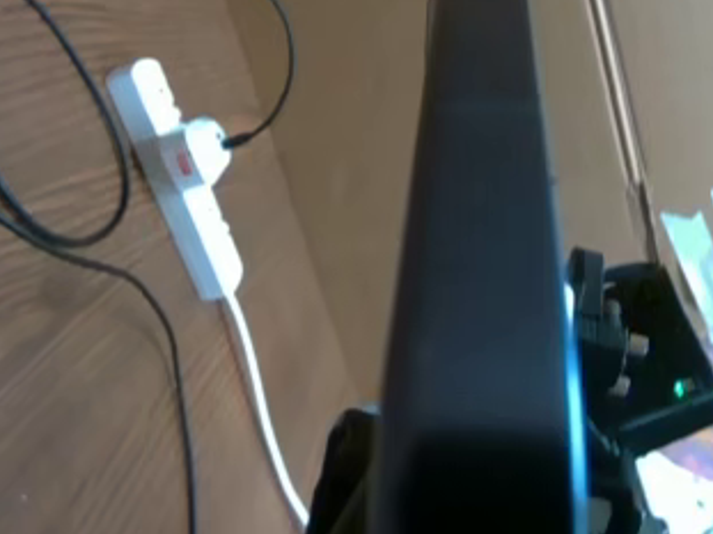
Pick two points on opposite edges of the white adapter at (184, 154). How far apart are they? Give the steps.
True span: about 20.1 cm
Edge pixels: (142, 61), (240, 278)
Apparent span = sqrt((240 - 142)^2 + (278 - 61)^2) = 238 px
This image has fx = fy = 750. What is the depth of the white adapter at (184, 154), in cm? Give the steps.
Distance = focal length * true span / apparent span = 750 * 20.1 / 238 = 63.3 cm
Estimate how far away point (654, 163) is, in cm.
94.6
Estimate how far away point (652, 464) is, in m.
0.37
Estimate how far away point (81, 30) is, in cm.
56.1
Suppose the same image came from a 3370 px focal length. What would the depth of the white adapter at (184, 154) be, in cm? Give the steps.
Distance = focal length * true span / apparent span = 3370 * 20.1 / 238 = 284.6 cm
